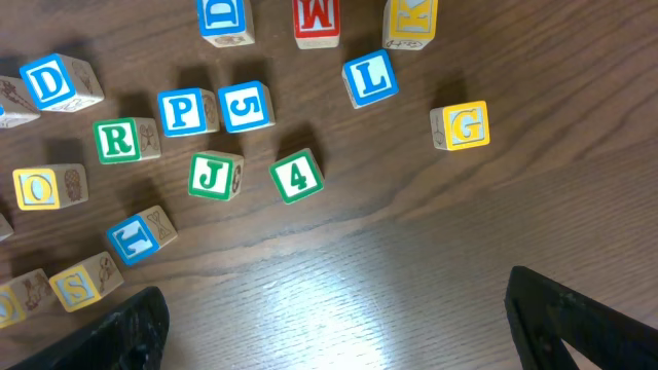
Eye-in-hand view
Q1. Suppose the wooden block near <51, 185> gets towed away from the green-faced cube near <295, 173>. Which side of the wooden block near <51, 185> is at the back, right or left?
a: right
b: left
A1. a: right

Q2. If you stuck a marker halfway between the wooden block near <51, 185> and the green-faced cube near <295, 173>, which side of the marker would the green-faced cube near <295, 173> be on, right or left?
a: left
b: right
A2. b: right

